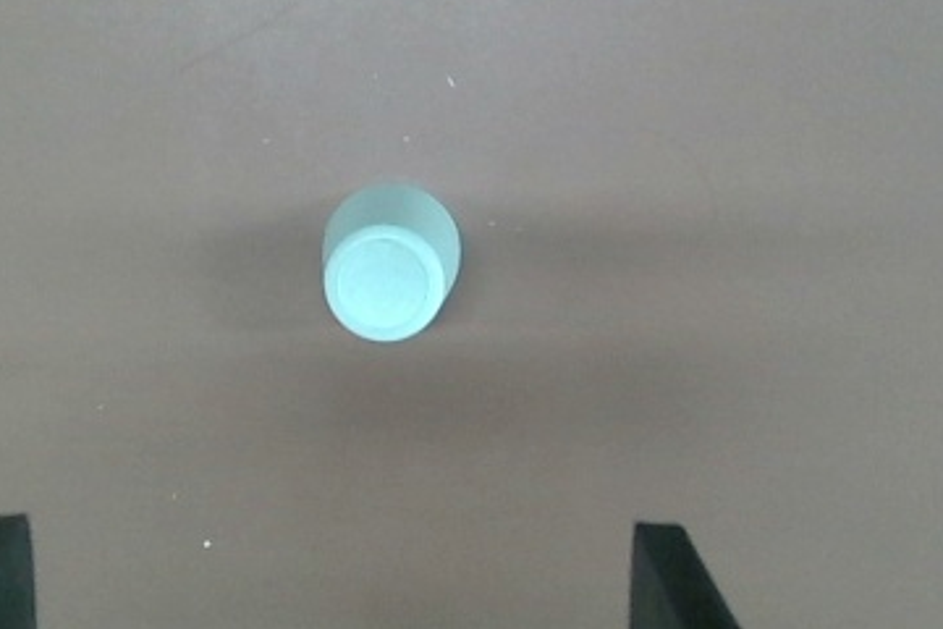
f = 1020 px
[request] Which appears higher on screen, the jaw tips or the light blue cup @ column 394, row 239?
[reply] The light blue cup @ column 394, row 239
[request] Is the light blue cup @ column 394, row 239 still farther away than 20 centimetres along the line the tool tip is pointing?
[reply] Yep
